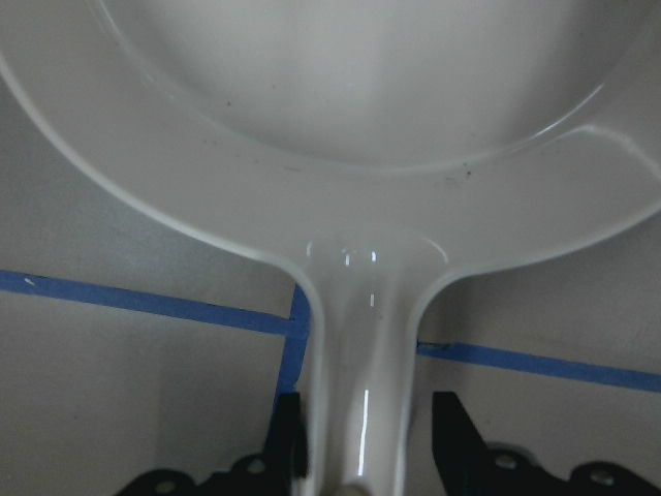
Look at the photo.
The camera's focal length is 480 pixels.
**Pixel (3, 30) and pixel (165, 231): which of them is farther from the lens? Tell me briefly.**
pixel (165, 231)

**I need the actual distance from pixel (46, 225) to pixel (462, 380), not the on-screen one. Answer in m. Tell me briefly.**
Around 0.190 metres, point to point.

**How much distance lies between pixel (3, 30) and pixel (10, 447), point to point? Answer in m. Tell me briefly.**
Approximately 0.205 metres.

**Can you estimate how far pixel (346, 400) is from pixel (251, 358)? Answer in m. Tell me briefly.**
Best guess: 0.079 metres.

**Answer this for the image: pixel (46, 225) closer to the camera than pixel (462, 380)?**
yep

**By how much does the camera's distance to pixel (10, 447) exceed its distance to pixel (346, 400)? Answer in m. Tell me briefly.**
About 0.089 metres.

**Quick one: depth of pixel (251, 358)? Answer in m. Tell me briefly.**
Roughly 0.217 metres from the viewpoint.

